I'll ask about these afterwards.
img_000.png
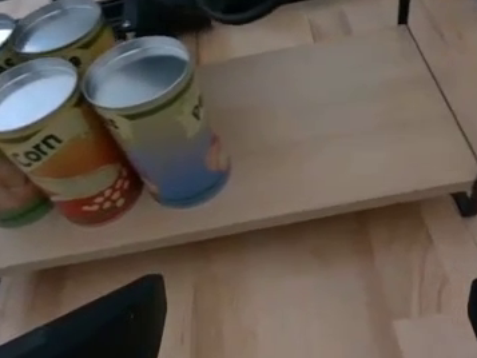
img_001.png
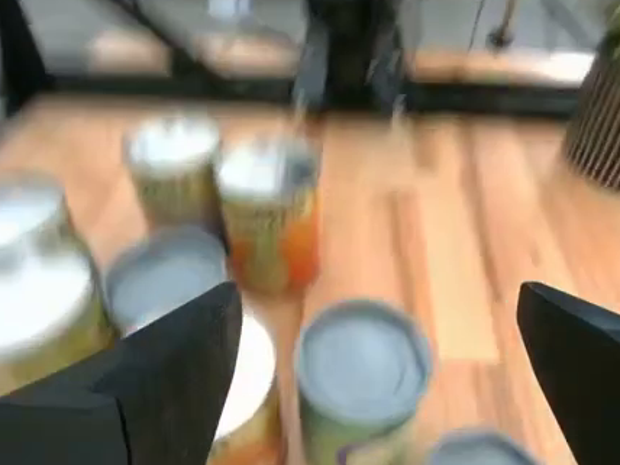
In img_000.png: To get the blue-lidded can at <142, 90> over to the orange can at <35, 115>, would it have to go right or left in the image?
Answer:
left
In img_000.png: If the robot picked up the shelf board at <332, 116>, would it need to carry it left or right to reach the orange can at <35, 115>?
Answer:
left
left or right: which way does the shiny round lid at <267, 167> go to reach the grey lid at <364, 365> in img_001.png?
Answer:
right
